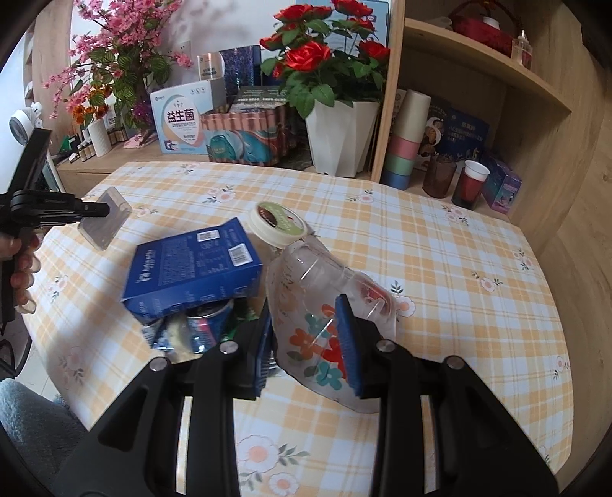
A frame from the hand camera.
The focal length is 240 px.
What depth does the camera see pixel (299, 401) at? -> Around 18.6 cm.
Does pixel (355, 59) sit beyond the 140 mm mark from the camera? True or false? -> True.
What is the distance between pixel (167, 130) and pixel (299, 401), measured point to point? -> Close to 81.1 cm.
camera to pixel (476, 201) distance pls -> Around 45.2 cm.
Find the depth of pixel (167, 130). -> Somewhere near 61.1 cm.
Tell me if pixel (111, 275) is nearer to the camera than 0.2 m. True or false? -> False.
